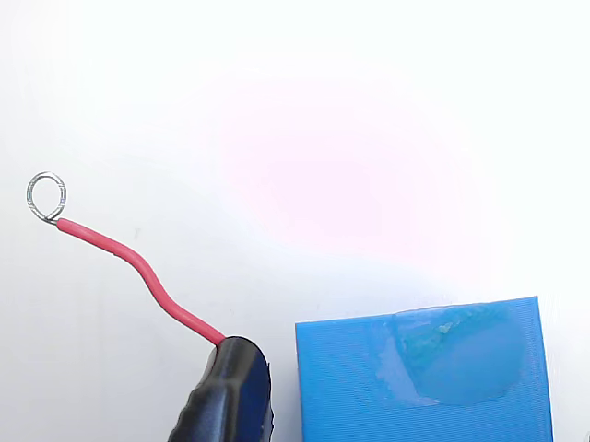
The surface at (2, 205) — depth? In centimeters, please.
19.0
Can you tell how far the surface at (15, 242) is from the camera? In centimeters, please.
18.5
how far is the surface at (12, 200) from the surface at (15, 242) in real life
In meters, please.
0.016
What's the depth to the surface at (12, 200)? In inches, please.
7.5
